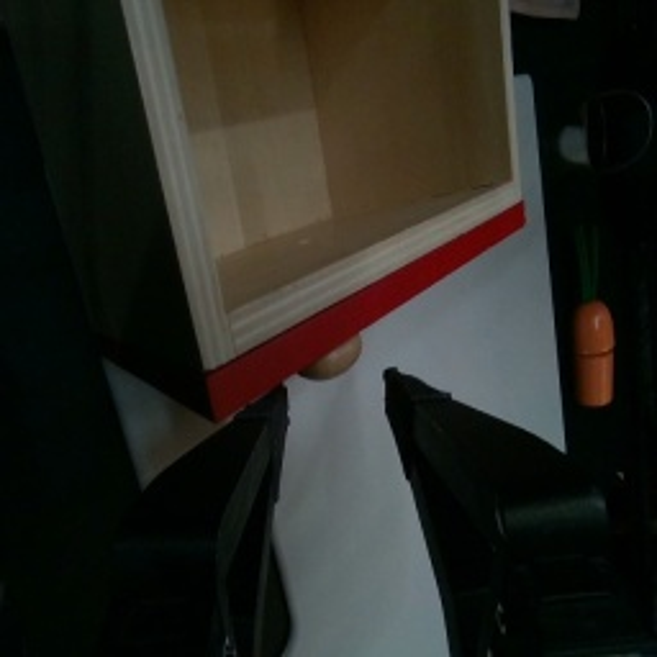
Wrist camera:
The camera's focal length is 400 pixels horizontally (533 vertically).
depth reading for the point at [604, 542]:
0.072 metres.
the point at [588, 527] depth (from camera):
0.071 metres.
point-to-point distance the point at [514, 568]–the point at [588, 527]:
0.015 metres.
